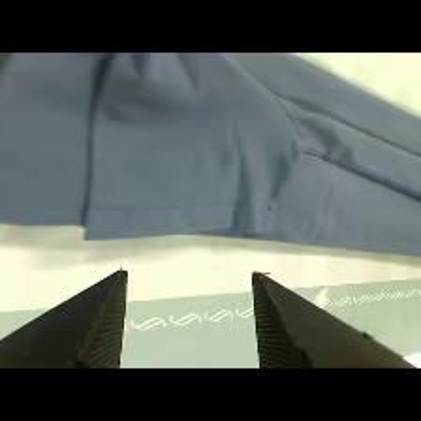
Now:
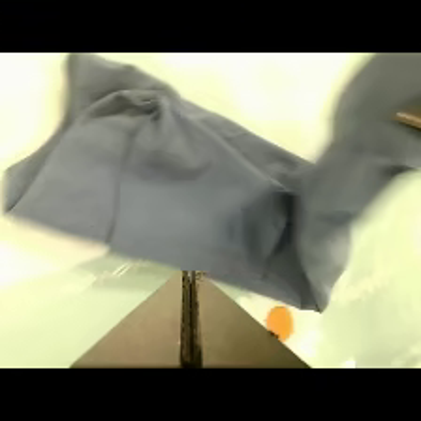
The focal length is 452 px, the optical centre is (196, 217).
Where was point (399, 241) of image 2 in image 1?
out of view
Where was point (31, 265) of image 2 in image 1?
[219, 279]
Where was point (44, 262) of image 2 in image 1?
[229, 279]
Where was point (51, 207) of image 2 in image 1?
[250, 231]
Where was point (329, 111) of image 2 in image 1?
out of view
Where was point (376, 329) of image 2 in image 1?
out of view
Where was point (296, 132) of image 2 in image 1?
out of view
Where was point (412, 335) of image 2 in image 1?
out of view
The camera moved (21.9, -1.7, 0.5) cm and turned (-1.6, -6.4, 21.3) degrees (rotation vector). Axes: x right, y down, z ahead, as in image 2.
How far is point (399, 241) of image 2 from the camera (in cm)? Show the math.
In image 1: out of view, so can't triangulate
Depth ≈ 61.0 cm
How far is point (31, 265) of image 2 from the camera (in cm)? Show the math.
In image 1: (219, 279)
Lens distortion: small
Without the rotation = (219, 279) rotated by (1.6, 6.4, -21.3) degrees = (288, 245)
Parallax in x = 288 − 31 = 257 px
Pixels from centre = 288 − 196 = 92 px
Depth = (focal length × move right − pixels from centre × move ahead) ÷ parallax = (452 × 21.9 − 92 × 0.5) ÷ 257 = (9898.8 − 46) ÷ 257 = 9852.8 ÷ 257 = 38.3 cm
